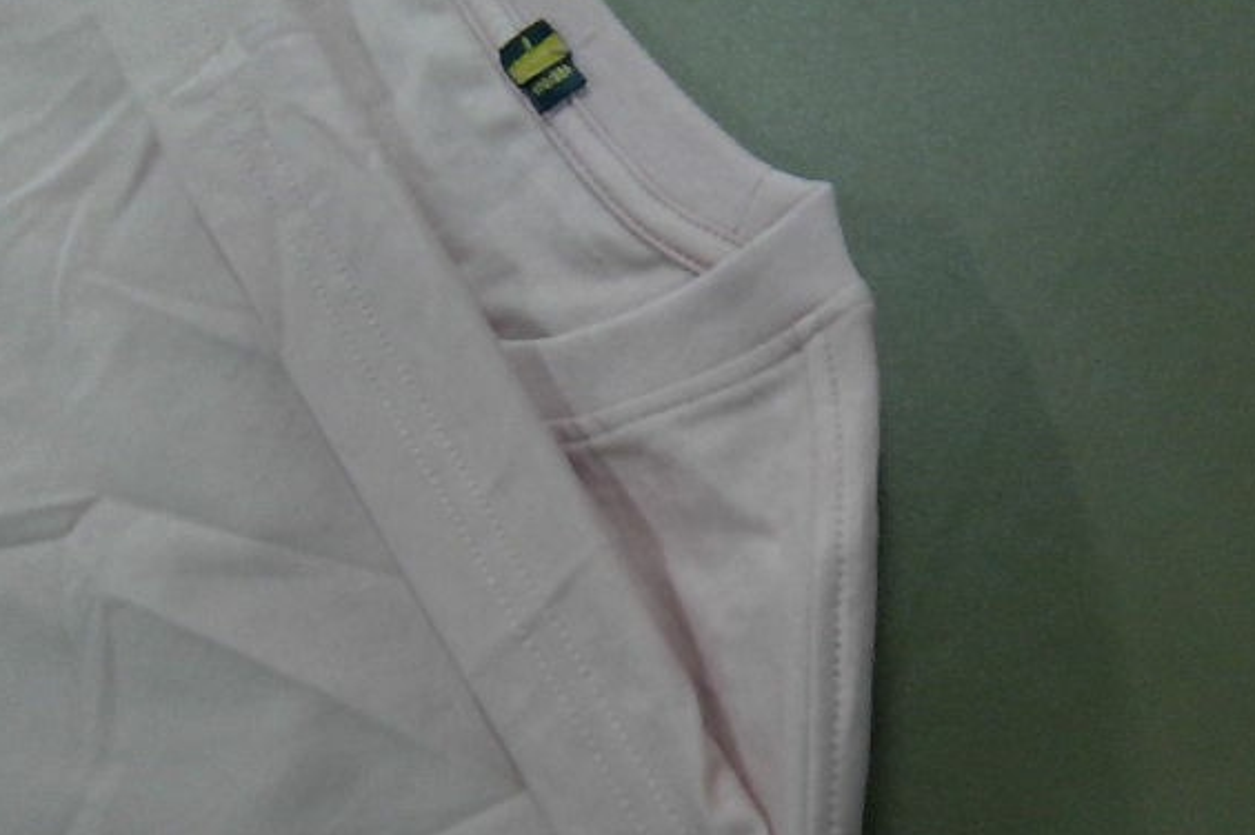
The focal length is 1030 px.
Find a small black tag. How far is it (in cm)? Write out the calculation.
Position in the image: (538, 63)
Edge pixels: (518, 33), (564, 98)
Apparent span = √((564 − 518)² + (98 − 33)²) = 80 px
Physical span ≈ 1.6 cm
Depth = focal length × physical span / apparent span = 1030 × 1.6 / 80 = 20.6 cm
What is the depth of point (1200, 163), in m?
0.188
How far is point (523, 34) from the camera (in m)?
0.203
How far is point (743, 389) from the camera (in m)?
0.193
